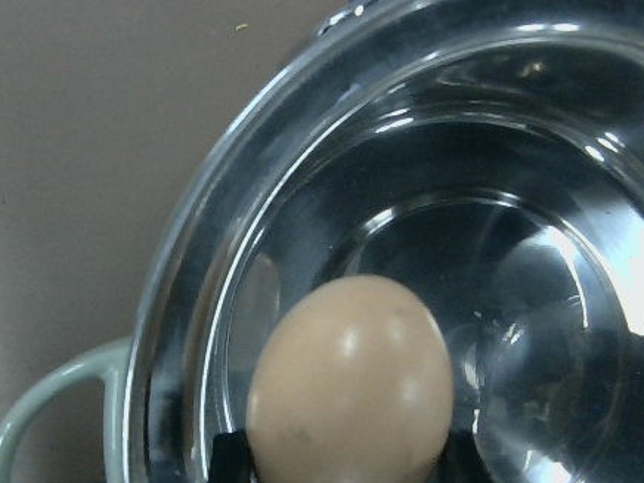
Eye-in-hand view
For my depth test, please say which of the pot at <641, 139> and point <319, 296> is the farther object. the pot at <641, 139>
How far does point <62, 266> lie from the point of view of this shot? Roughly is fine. 28 centimetres
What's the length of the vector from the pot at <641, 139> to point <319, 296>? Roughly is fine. 15 centimetres
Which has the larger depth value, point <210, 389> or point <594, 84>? point <594, 84>
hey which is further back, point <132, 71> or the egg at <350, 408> point <132, 71>
